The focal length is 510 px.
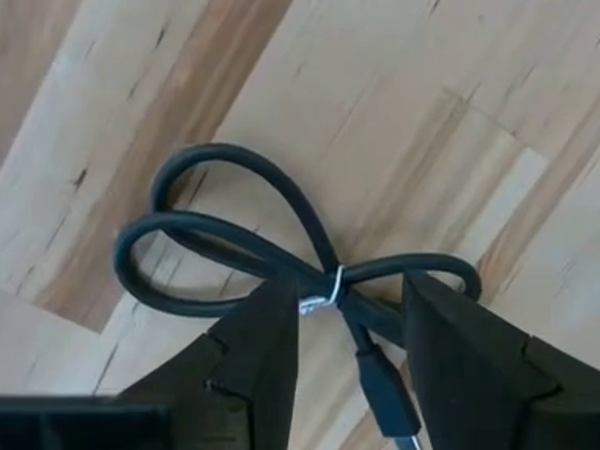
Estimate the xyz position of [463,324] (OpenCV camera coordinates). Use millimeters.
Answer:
(25, 15, 78)

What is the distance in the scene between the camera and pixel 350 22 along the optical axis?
134 millimetres

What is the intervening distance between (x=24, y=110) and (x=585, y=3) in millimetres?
155

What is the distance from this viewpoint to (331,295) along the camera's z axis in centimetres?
14.5

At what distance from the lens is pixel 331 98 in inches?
5.49

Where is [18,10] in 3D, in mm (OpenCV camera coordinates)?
(-70, -53, 124)

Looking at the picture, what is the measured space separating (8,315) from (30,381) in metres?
0.023

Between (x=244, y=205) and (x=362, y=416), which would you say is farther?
(x=362, y=416)

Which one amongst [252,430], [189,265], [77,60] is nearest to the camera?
[252,430]

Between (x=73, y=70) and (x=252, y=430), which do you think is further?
(x=73, y=70)

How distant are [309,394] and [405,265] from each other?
0.058 meters

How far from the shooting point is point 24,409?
0.114 ft

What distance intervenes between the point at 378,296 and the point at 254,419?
10.1 centimetres

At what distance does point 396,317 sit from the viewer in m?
0.149

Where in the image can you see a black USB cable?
(214, 224)

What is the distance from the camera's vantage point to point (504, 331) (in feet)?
0.249

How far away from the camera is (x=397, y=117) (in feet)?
0.470

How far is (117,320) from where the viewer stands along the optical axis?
15.5 cm
